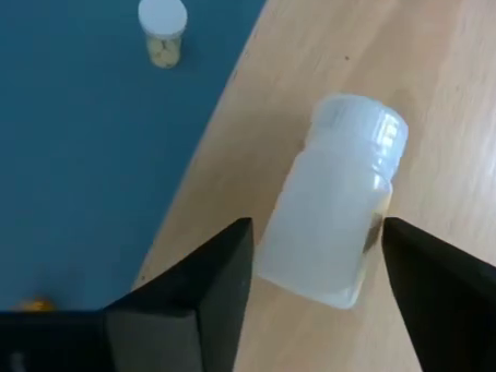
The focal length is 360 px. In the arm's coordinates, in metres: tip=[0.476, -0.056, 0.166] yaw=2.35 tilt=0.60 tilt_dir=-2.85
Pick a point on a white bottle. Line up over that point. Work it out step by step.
White bottle: at (330, 239)
Going straight down, the gripper lands at: (327, 235)
Offset right in the image ≈ -0.004 m
Offset up in the image ≈ -0.001 m
Image right, in the arm's axes = (cos(yaw), sin(yaw)) = (cos(2.35), sin(2.35)) = (-0.703, 0.711)
Image up, in the arm's axes = (-sin(yaw), cos(yaw)) = (-0.711, -0.703)
Move = offset right · image right + offset up · image up = -0.004 · (-0.703, 0.711) + (-0.001) · (-0.711, -0.703) = (0.004, -0.002) m
Goal = tip + move = (0.476, -0.056) + (0.004, -0.002) = (0.480, -0.058) m
Distance to move = √(0.004² + (-0.002)²) = 0.004 m
Lined up before moving (within 0.02 m)? 0.004 < 0.02, so yes
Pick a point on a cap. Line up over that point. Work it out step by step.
Cap: at (366, 130)
Going straight down, the gripper lands at: (327, 235)
Offset right in the image ≈ 0.007 m
Offset up in the image ≈ 0.030 m
Image right, in the arm's axes = (cos(yaw), sin(yaw)) = (cos(2.35), sin(2.35)) = (-0.703, 0.711)
Image up, in the arm's axes = (-sin(yaw), cos(yaw)) = (-0.711, -0.703)
Move = offset right · image right + offset up · image up = 0.007 · (-0.703, 0.711) + 0.030 · (-0.711, -0.703) = (-0.026, -0.016) m
Goal = tip + move = (0.476, -0.056) + (-0.026, -0.016) = (0.450, -0.072) m
Distance to move = √((-0.026)² + (-0.016)²) = 0.031 m
Lined up before moving (within 0.02 m)? 0.031 ≥ 0.02, so no
